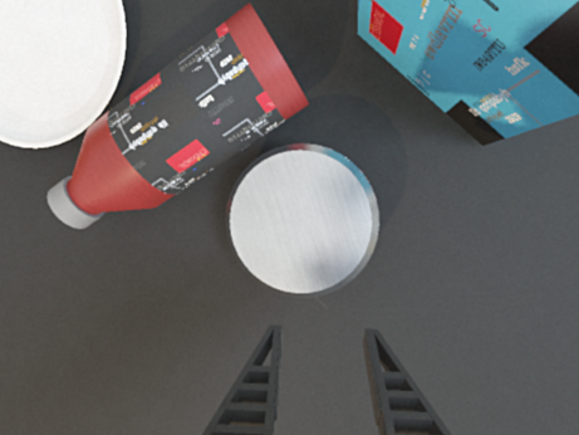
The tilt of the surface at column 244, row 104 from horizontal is 38°.
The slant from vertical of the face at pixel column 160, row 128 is 80°.
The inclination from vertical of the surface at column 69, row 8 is 90°.
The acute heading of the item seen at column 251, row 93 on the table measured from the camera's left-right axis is 31°.
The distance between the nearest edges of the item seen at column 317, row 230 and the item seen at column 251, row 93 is 1.0 centimeters.
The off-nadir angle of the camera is 10°.
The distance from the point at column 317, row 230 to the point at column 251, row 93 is 7.6 centimeters.
